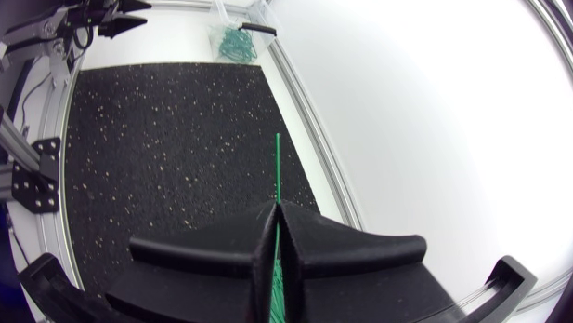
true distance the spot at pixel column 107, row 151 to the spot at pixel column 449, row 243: 80.1 centimetres
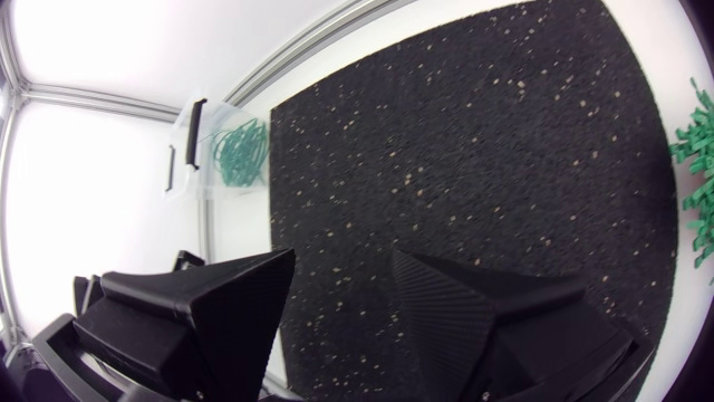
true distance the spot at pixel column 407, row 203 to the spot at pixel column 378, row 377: 24.2 centimetres
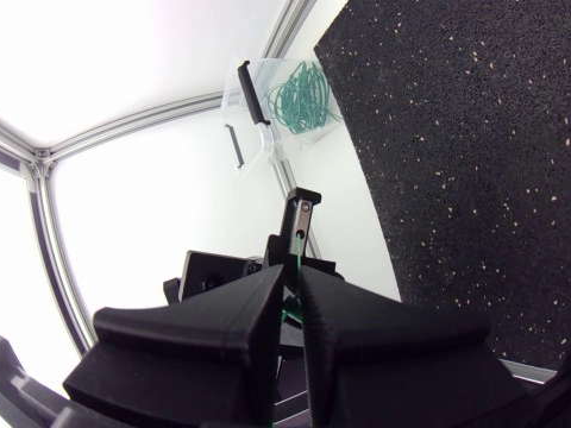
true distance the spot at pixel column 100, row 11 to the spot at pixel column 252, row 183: 61.9 centimetres
